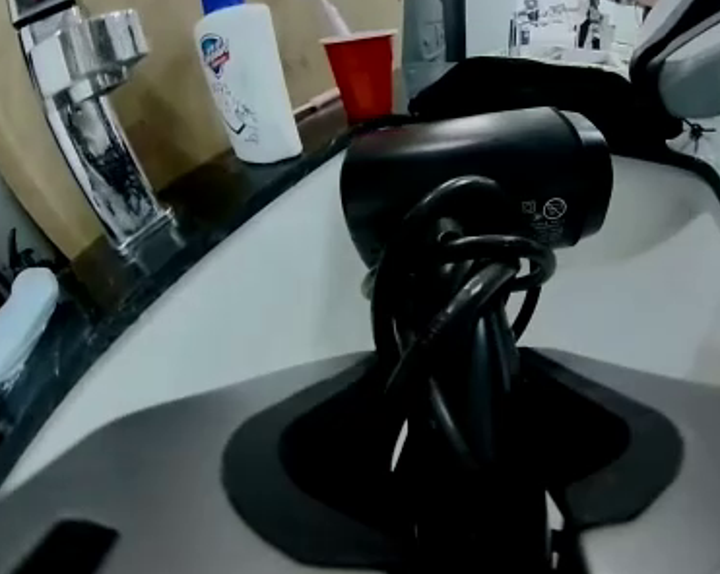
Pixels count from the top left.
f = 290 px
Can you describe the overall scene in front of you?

I'm looking at a white sink set in a dark countertop, with a black hair dryer and its bundled cord between my gripper's fingers. A chrome faucet, a white bottle with a blue top and a red cup stand along the edge of the sink. A black object lies at the far side.

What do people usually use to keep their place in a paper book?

A bookmark

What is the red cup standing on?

The red cup is standing on the dark countertop beside the sink.

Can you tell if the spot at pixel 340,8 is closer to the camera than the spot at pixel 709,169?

No

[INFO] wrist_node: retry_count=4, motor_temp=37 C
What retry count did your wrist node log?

The wrist node logged a retry count of 4.

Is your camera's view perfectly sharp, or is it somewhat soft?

The view is somewhat soft, with fine details such as small print smeared.

